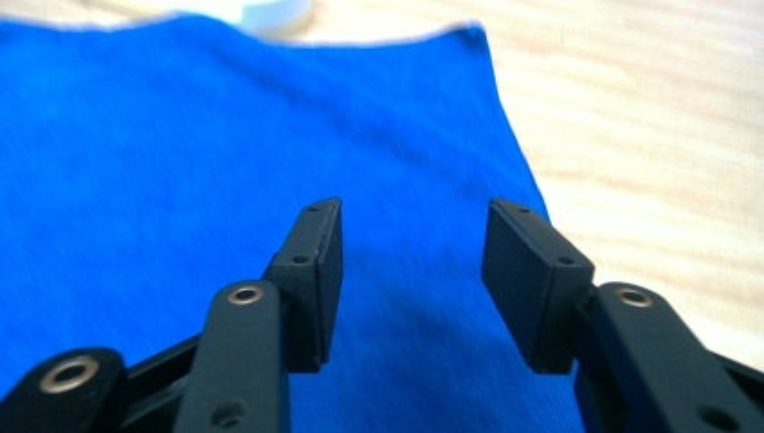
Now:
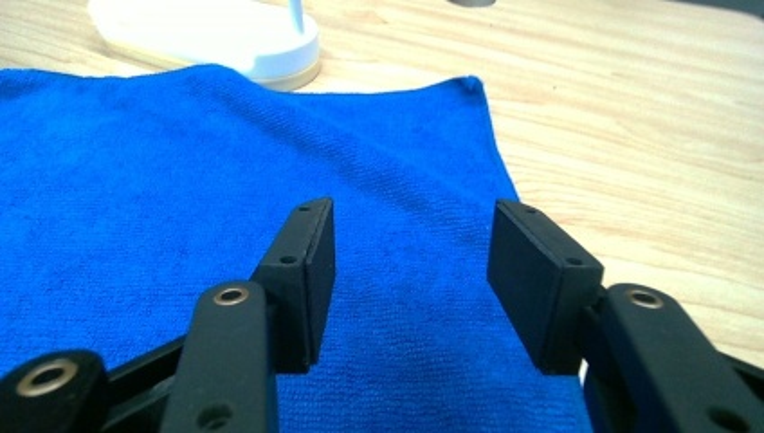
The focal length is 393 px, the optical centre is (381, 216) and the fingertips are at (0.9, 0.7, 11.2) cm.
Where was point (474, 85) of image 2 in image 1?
[477, 35]
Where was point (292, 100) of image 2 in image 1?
[284, 53]
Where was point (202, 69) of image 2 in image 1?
[187, 22]
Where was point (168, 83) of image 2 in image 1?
[152, 37]
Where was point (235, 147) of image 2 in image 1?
[223, 102]
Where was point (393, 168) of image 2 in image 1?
[392, 124]
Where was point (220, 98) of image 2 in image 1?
[207, 51]
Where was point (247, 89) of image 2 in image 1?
[236, 41]
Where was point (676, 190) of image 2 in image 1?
[689, 144]
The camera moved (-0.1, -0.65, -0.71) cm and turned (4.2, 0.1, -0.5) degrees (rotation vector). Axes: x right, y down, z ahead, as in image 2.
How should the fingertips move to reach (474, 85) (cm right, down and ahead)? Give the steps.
Match in image 1: (477, 35)
Lens distortion: small
Corrected for the turn = (477, 35) rotated by (-4.2, -0.1, 0.5) degrees = (475, 70)
Parallax in y = 70 - 85 = -15 px
Pixels from centre = 70 - 216 = -146 px
Depth = (focal length * move down - pixels from centre * move ahead) / parallax = (393 * (-0.65) - (-146) * (-0.71)) / (-15) = (-255.45 - 103.66) / (-15) = -359.11 / (-15) = 23.9 cm
Right of the camera = (x - centre x) * depth / focal length = (474 - 381) * 23.9 / 393 = 5.7 cm
Down from the camera = (y - centre y) * depth / focal length = (85 - 216) * 23.9 / 393 = -8.0 cm
From the fingertips = (right, down, depth) - fingertips = (5.7, -8.0, 23.9) - (0.9, 0.7, 11.2) = (4.8, -8.7, 12.7) cm
Between the fingers? no
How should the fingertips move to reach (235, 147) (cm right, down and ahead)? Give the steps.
Match in image 1: (223, 102)
Lens distortion: small
Corrected for the turn = (223, 102) rotated by (-4.2, -0.1, 0.5) degrees = (226, 131)
Parallax in y = 131 - 147 = -16 px
Pixels from centre = 131 - 216 = -85 px
Depth = (focal length * move down - pixels from centre * move ahead) / parallax = (393 * (-0.65) - (-85) * (-0.71)) / (-16) = (-255.45 - 60.35) / (-16) = -315.8 / (-16) = 19.7 cm
Right of the camera = (x - centre x) * depth / focal length = (235 - 381) * 19.7 / 393 = -7.3 cm
Down from the camera = (y - centre y) * depth / focal length = (147 - 216) * 19.7 / 393 = -3.5 cm
From the fingertips = (right, down, depth) - fingertips = (-7.3, -3.5, 19.7) - (0.9, 0.7, 11.2) = (-8.2, -4.2, 8.5) cm
Between the fingers? no
